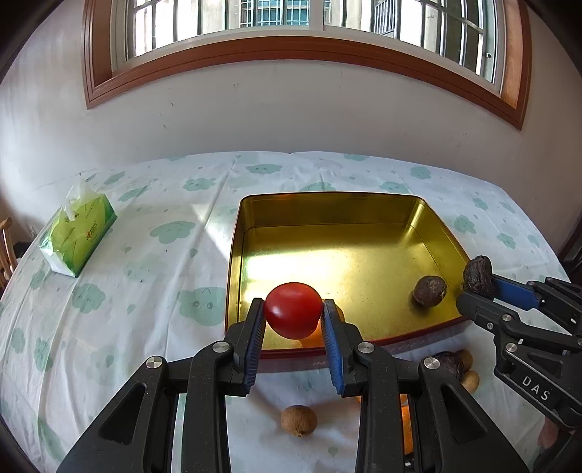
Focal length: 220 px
Between the spot at (208, 246) and the spot at (472, 342), the one that comes first in depth is the spot at (472, 342).
Relative to the camera, the spot at (215, 322) sits at a depth of 0.19 m.
Relative to the camera, the spot at (319, 248) sits at a depth of 0.26 m.
Measured from the camera, the spot at (268, 301) is 0.11 m away.
The spot at (346, 412) has a depth from the camera of 0.14 m.
